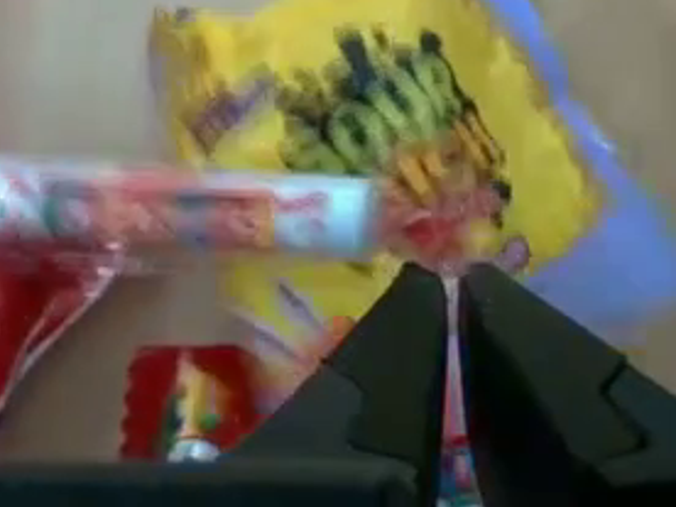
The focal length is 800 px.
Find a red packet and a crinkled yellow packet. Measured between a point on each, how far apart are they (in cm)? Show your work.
Red packet: at (189, 410), depth ≈ 12.7 cm
Crinkled yellow packet: at (385, 77), depth ≈ 13.2 cm
Gap in the image plane ≈ 6.2 cm
Depth gap = 13.2 − 12.7 = 0.5 cm
Total distance = √(gap in the image plane² + depth gap²) = √(6.2² + 0.5²) = 6.2 cm
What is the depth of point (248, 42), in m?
0.132
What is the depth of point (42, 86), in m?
0.144
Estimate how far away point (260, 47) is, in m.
0.132
